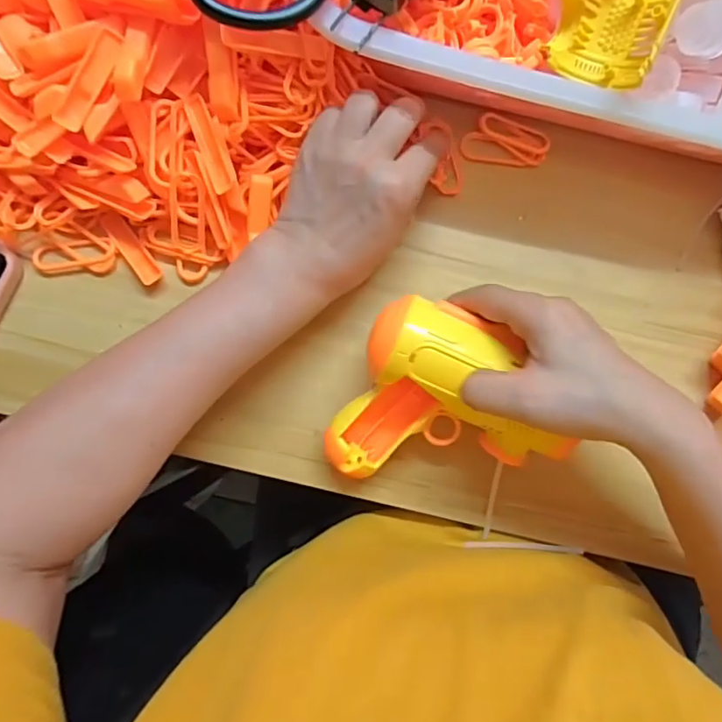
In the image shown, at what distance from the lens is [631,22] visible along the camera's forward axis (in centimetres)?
28.0

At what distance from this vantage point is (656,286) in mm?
365

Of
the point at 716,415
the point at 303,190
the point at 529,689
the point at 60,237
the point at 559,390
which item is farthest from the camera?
the point at 60,237

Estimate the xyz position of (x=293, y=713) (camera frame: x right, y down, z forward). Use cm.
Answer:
(-2.3, 12.9, 21.1)

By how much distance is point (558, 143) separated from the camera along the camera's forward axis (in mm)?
369

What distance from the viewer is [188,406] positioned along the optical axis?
313 mm

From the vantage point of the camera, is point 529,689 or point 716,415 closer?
point 529,689

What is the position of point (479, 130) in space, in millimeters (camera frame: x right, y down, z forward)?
(85, -165, 373)

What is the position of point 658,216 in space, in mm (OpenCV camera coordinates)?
(215, -104, 364)

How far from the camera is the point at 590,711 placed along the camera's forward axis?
20.7cm

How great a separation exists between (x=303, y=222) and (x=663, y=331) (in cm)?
26.1

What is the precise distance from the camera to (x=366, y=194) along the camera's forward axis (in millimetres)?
309

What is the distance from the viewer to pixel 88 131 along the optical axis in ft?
1.119

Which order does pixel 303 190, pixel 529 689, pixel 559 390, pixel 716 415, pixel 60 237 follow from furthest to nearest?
pixel 60 237, pixel 716 415, pixel 303 190, pixel 559 390, pixel 529 689

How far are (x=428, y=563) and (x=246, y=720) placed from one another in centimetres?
13.5

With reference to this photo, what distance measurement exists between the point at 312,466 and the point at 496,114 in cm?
27.8

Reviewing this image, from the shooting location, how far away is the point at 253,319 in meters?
0.321

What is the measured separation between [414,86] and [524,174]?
9.8 centimetres

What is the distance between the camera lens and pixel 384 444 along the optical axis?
355mm

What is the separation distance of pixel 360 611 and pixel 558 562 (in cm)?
14.3

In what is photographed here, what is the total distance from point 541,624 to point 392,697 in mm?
78

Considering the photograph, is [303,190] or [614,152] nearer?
[303,190]
